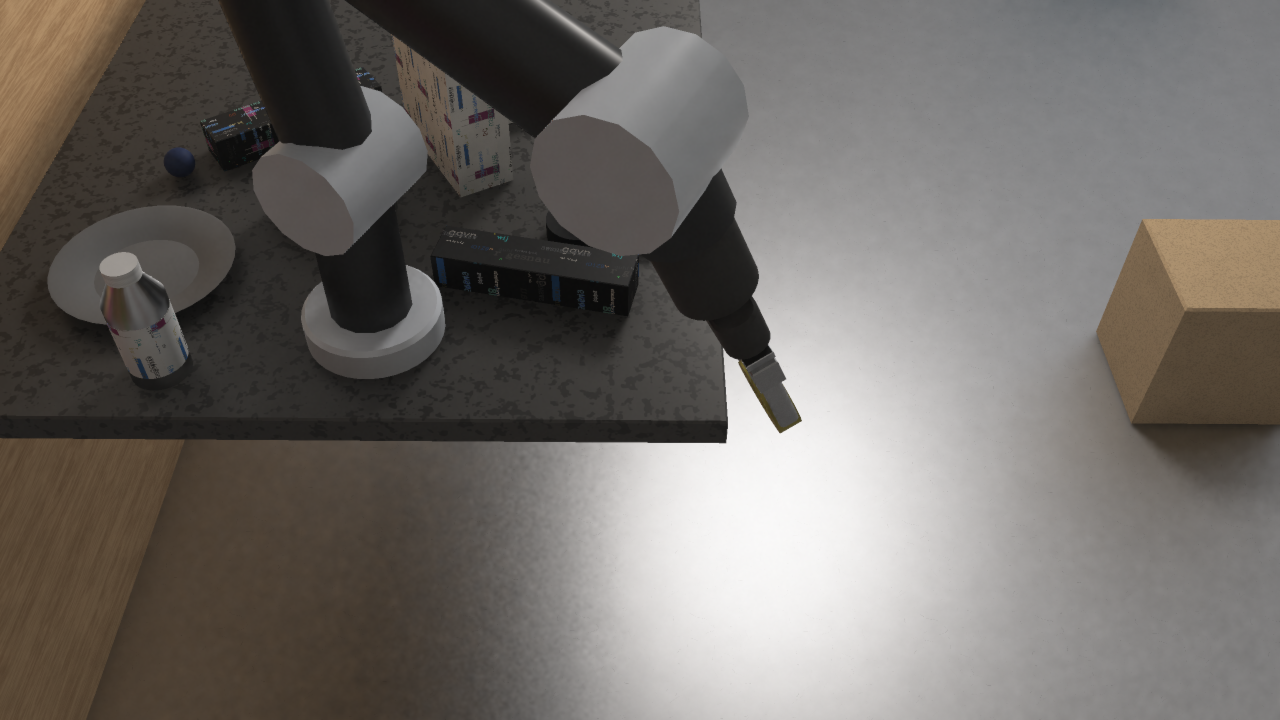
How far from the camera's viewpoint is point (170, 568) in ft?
5.885

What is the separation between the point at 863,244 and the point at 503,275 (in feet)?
4.541

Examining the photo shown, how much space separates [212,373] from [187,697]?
806 mm

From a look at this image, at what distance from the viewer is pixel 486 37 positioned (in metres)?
0.687

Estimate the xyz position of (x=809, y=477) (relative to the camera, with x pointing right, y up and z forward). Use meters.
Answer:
(0.281, -0.195, 1.929)

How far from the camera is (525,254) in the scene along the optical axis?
109.6 cm

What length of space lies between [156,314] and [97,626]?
876 millimetres

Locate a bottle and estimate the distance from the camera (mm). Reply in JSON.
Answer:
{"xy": [143, 324], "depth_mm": 971}

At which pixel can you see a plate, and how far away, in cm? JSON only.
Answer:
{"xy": [161, 251], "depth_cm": 114.6}

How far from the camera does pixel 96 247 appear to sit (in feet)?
3.739

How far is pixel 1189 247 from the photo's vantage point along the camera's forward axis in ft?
6.295

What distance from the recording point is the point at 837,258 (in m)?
2.309

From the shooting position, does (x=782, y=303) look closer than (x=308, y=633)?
No

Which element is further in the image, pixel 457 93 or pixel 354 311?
pixel 457 93

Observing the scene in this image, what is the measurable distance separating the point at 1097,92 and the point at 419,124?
200.5 centimetres

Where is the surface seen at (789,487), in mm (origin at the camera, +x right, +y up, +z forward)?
(246, -209, 1914)

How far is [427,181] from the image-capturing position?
123.4 centimetres

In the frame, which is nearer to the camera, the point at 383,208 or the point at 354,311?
the point at 383,208

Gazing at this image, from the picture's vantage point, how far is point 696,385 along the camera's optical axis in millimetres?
1035
